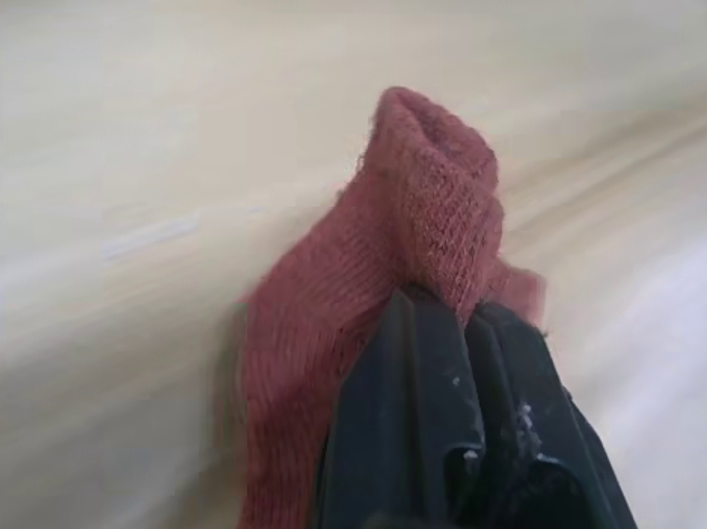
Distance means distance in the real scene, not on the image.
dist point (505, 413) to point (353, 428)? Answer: 1.7 centimeters.
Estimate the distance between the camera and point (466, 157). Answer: 10.3 centimeters.
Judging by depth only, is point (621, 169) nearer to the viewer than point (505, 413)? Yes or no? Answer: No.
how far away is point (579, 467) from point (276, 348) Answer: 6.2 centimeters.
